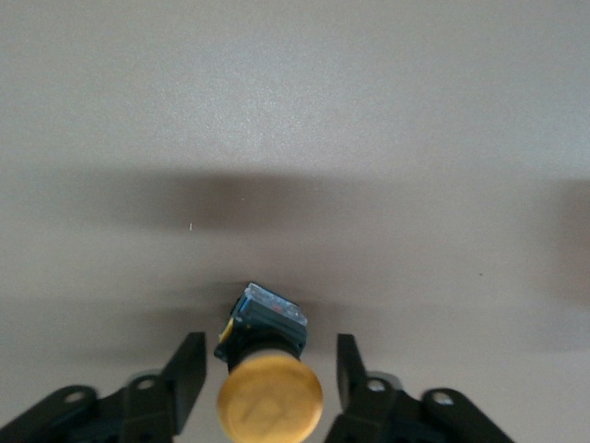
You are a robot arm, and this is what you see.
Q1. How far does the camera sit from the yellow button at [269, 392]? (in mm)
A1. approx. 119 mm

